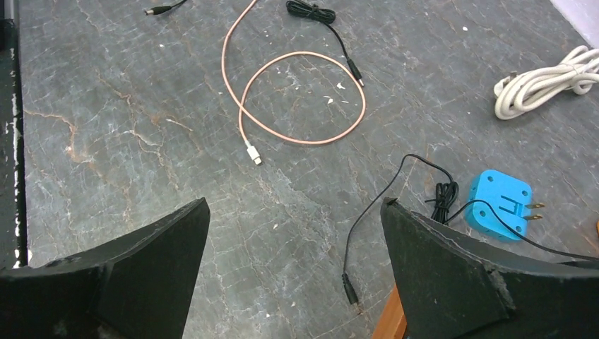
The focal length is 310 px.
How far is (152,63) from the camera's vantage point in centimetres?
36.6

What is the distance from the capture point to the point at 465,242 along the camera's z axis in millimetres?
90

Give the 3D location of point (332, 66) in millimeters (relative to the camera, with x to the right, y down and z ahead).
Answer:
(42, -128, 376)

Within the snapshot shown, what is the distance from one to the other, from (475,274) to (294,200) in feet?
0.794

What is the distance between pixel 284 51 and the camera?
38.1cm

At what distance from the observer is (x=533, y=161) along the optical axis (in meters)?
0.338

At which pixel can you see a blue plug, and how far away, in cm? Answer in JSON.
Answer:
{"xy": [497, 205], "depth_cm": 29.9}

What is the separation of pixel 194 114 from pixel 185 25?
0.137 m

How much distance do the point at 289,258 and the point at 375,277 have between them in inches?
3.25

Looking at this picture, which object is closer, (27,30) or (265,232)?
(265,232)

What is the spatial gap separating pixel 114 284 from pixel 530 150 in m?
0.412

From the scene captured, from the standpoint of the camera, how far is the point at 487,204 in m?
0.285

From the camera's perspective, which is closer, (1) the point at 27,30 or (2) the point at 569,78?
(2) the point at 569,78

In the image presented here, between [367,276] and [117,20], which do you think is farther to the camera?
[117,20]

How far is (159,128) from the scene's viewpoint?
33.4cm

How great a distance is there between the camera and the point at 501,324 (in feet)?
0.209

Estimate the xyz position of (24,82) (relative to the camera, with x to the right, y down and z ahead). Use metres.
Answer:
(-0.315, -0.101, 0.348)

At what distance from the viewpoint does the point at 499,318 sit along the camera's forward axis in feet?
0.208
